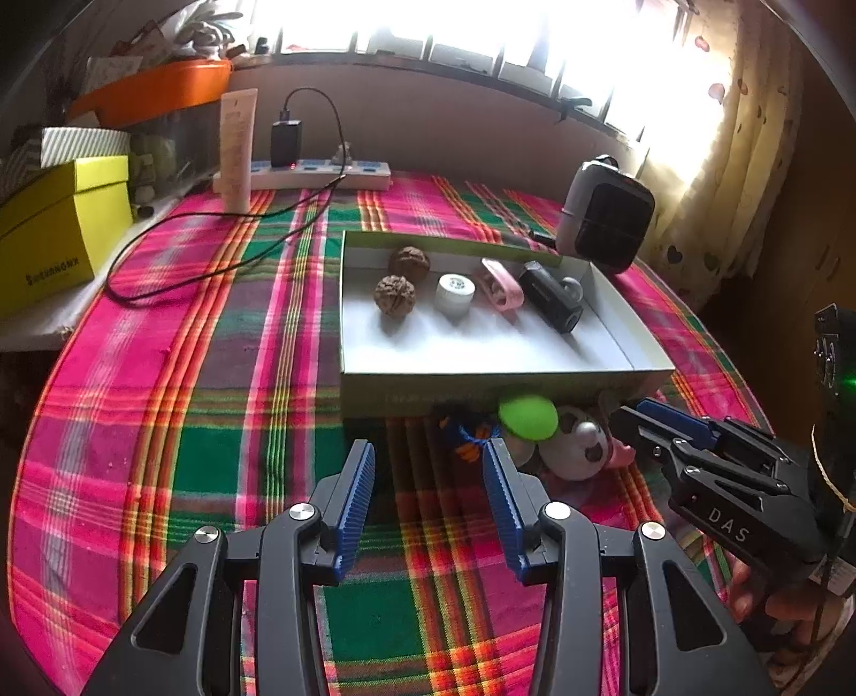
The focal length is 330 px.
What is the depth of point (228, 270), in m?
0.222
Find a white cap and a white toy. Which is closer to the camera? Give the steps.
White cap: at (456, 292), depth ≈ 23.0 cm
White toy: at (574, 449), depth ≈ 16.3 cm
Depths: 16.3 < 23.0
Closer to the camera: white toy
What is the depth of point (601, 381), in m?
0.186
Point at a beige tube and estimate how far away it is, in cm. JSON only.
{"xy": [235, 150], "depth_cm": 24.7}
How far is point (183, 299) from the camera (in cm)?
20.0
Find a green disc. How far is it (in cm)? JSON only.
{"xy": [526, 418], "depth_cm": 15.4}
